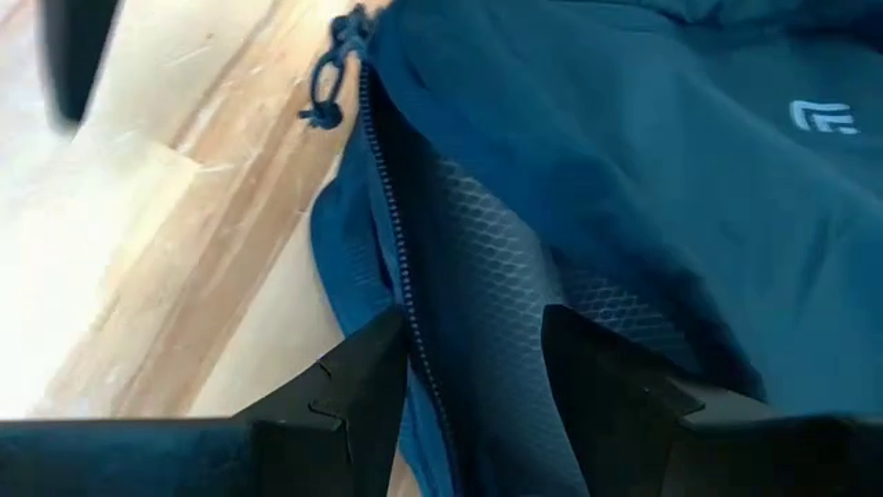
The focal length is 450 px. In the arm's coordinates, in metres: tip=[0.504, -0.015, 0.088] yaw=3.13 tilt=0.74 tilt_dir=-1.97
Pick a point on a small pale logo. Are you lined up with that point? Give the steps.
Small pale logo: at (825, 118)
Going straight down, the gripper lands at: (475, 329)
Offset right in the image ≈ 0.193 m
Offset up in the image ≈ 0.113 m
Image right, in the arm's axes = (cos(yaw), sin(yaw)) = (cos(3.13), sin(3.13)) = (-1.000, 0.012)
Image up, in the arm's axes = (-sin(yaw), cos(yaw)) = (-0.012, -1.000)
Move = offset right * image right + offset up * image up = 0.193 * (-1.000, 0.012) + 0.113 * (-0.012, -1.000) = (-0.194, -0.111) m
New position = tip + move = (0.504, -0.015) + (-0.194, -0.111) = (0.310, -0.126) m
Length of the move = sqrt((-0.194)^2 + (-0.111)^2) = 0.224 m
Lined up (within 0.02 m)? 0.224 >= 0.02, so no
